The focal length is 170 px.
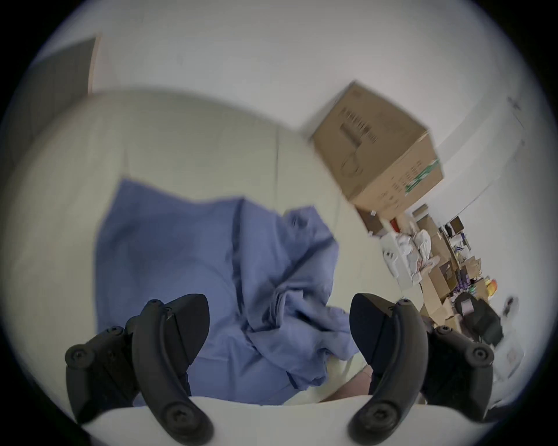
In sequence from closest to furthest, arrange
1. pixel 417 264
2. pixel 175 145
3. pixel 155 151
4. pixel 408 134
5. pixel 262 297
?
pixel 262 297 < pixel 155 151 < pixel 175 145 < pixel 408 134 < pixel 417 264

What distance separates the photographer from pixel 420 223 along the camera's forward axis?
121.3cm

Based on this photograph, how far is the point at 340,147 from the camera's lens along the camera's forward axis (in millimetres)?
797

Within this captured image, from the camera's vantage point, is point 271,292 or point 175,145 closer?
point 271,292

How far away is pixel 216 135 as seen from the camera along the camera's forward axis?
0.51 meters

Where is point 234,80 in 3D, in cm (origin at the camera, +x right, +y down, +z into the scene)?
(-23.5, -75.0, 63.2)

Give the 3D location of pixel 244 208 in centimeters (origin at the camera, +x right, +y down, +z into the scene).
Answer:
(-7.9, -3.4, 36.8)

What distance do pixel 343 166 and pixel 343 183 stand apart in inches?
3.66

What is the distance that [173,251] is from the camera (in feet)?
0.83

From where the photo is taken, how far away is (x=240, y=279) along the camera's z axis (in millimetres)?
288

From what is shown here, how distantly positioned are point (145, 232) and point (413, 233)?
1.54 m

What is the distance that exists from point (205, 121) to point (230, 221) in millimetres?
474

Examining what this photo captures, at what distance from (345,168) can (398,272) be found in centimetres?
56.6

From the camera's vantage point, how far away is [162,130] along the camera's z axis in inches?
15.24

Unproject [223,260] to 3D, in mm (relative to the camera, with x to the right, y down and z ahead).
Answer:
(-105, 68, 293)

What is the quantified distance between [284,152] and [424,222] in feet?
4.89

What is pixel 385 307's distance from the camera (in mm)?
67

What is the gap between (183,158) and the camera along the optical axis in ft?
1.23

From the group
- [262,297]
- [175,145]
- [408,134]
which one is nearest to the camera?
[262,297]

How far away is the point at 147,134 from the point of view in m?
0.35

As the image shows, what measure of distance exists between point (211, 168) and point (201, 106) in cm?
46.9

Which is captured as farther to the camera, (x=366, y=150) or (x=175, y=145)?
(x=366, y=150)

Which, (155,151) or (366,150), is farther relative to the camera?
(366,150)
